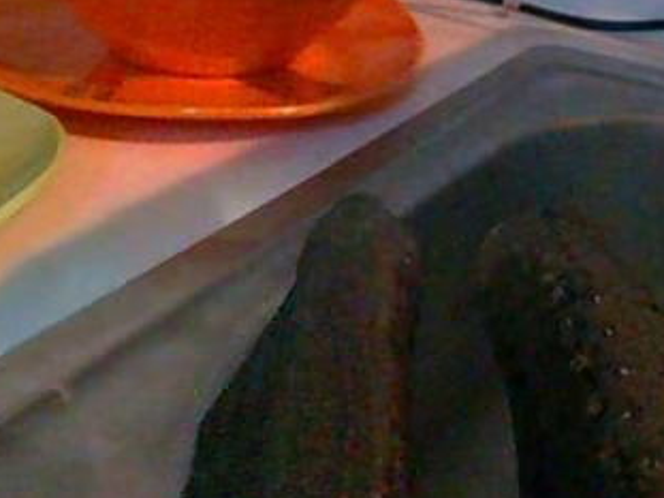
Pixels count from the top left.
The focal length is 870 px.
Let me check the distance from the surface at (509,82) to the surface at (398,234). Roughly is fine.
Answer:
32 centimetres
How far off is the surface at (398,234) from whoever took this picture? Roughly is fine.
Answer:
9 centimetres
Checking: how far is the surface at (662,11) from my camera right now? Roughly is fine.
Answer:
45 centimetres
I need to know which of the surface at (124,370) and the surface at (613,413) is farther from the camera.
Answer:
The surface at (124,370)
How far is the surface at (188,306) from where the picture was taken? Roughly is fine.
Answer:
23 centimetres
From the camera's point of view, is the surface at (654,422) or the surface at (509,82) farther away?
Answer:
The surface at (509,82)
